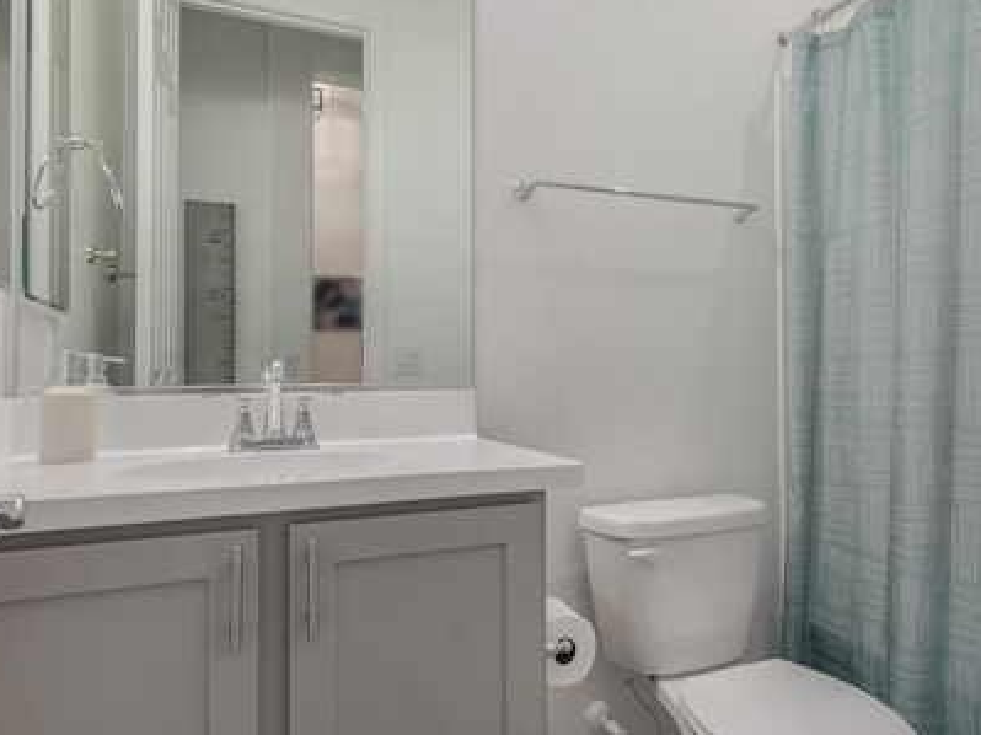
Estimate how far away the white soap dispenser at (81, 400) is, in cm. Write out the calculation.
Opposite edges: (90, 351), (53, 464)
Actual size ~ 19.1 cm
Size in pixels = sqrt((90 - 53)**2 + (464 - 351)**2) = 119 px
Focal length ~ 730 px
Distance from the camera = focal length * actual size / size in pixels = 730 * 19.1 / 119 = 117.2 cm
